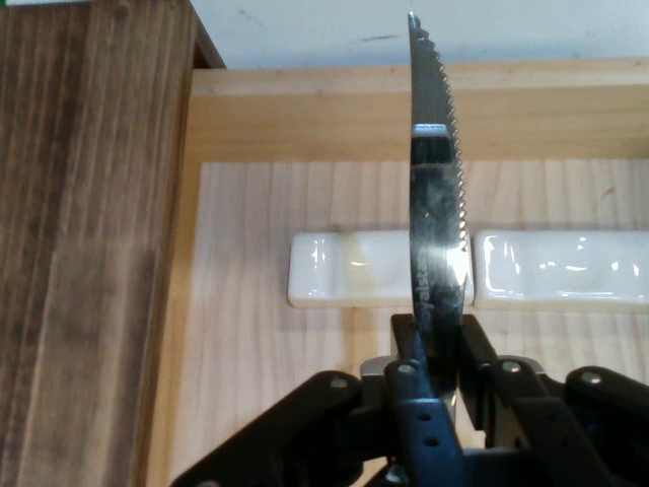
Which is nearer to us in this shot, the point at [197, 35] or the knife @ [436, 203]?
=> The knife @ [436, 203]
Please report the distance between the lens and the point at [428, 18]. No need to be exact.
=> 45 centimeters
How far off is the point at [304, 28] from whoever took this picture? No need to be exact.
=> 46 centimeters
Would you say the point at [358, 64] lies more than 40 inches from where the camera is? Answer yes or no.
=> No
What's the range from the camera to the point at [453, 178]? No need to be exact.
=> 17 centimeters
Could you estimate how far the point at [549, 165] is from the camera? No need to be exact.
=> 38 centimeters
